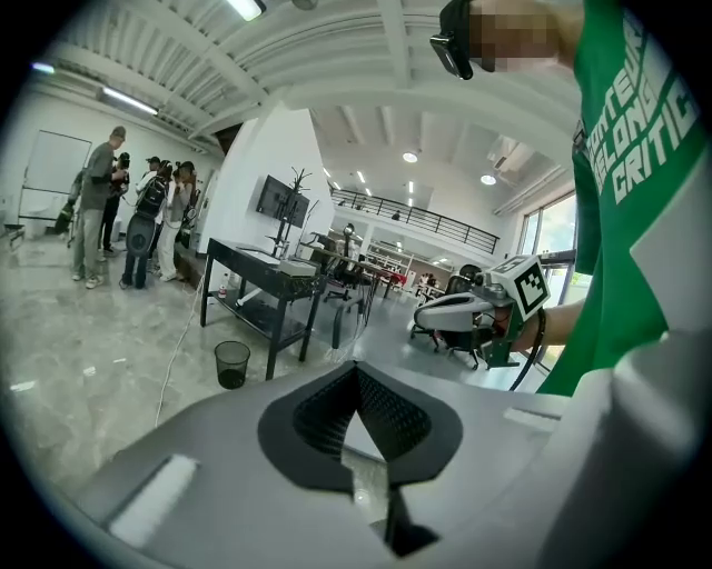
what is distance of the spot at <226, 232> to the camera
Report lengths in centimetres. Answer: 164.2 centimetres
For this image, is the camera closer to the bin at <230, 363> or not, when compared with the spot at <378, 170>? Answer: Yes
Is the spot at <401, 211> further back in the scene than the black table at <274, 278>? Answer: Yes
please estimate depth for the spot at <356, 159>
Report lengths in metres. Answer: 6.298 metres
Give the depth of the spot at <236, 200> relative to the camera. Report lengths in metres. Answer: 1.610 metres
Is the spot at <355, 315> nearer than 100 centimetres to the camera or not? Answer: No
